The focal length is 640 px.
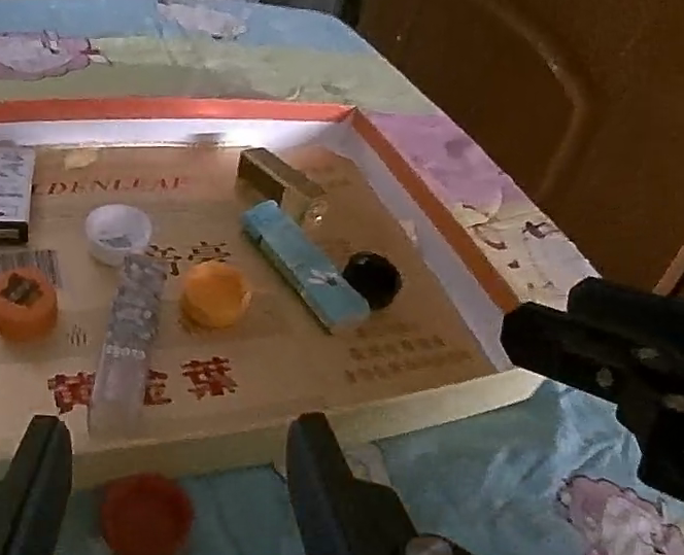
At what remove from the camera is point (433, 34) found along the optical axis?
1.03 metres

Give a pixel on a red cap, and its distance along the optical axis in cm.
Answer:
(146,519), 19.4 cm

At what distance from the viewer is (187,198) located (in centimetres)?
34.1

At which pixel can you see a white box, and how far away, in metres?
[5,194], 0.276 metres

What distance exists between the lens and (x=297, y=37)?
24.28 inches

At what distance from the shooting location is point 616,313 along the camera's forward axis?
20.8 cm

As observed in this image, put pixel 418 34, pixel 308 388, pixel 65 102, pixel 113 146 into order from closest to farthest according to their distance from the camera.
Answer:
pixel 308 388 → pixel 65 102 → pixel 113 146 → pixel 418 34

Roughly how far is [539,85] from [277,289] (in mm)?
652

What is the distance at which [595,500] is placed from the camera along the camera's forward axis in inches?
10.94

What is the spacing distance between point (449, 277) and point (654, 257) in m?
0.43

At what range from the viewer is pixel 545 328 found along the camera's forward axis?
0.582 ft

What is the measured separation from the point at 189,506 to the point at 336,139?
0.951 feet

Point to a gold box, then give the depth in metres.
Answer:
(278,180), 0.349 metres

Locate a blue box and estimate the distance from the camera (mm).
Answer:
[303,265], 310 mm

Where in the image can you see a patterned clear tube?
(128, 349)

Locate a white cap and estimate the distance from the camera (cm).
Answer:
(115, 234), 28.2 cm

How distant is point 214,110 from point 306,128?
0.07m

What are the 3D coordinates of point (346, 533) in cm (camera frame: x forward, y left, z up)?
(8.9, -0.2, -3.8)

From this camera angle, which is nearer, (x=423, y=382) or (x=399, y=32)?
(x=423, y=382)

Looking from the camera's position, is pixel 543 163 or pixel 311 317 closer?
pixel 311 317

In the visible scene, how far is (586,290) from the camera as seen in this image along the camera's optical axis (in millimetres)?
215

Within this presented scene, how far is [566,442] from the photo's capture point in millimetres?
295

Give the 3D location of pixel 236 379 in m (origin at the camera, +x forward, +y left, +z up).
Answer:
(0.262, 0.044, -0.043)
